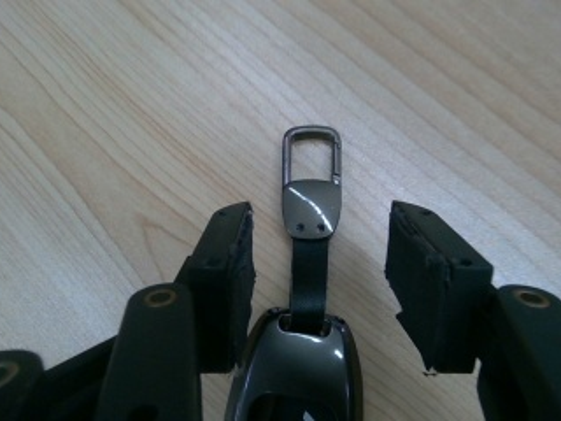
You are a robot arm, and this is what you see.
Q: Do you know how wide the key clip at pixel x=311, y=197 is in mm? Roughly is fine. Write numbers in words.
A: twenty millimetres
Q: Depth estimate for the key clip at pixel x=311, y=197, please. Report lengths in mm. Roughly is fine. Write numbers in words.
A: one hundred thirty-one millimetres
